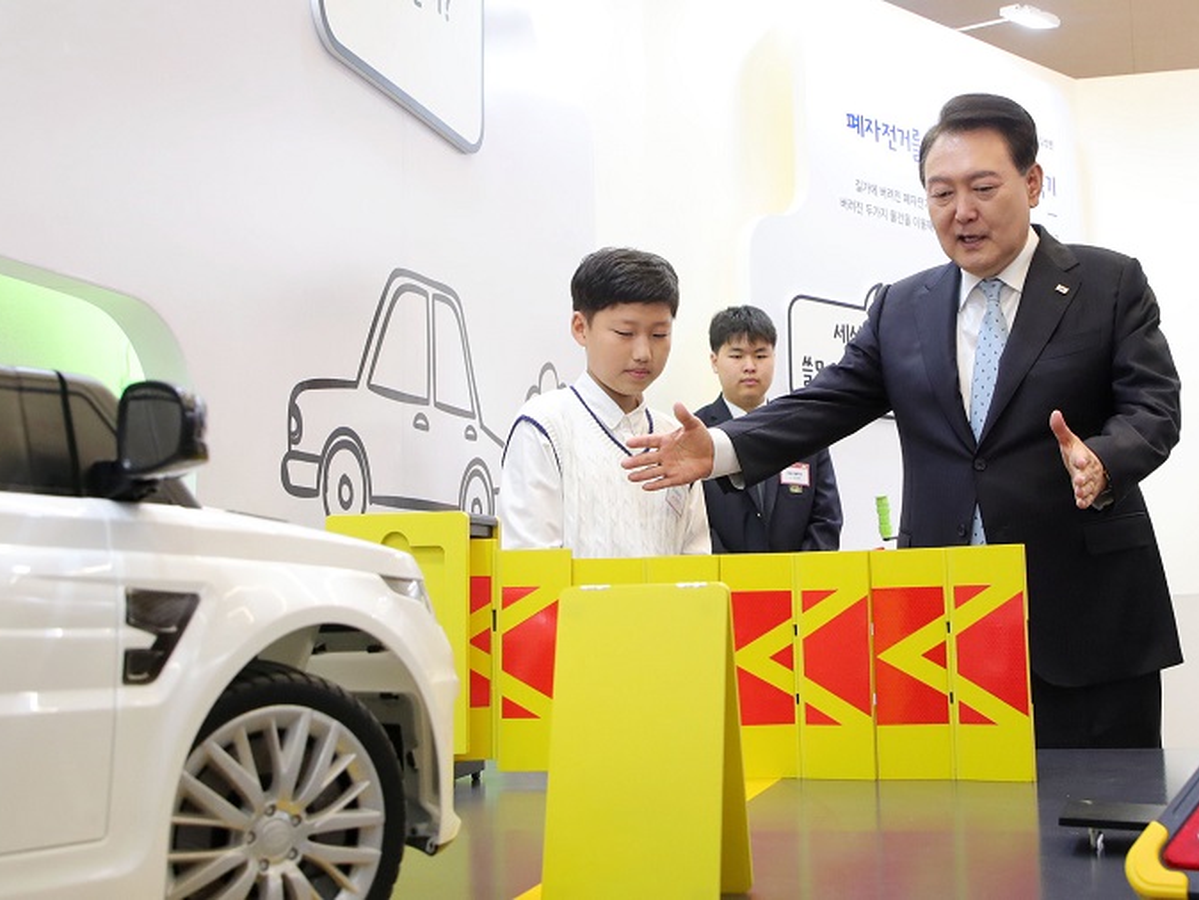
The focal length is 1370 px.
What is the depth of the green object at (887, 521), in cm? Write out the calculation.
Edge pixels: (880, 494), (889, 541)
Real size: about 14.7 cm
Apparent size = sqrt((889 - 880)^2 + (541 - 494)^2) = 48 px
Depth = focal length * real size / apparent size = 1370 * 14.7 / 48 = 419.6 cm
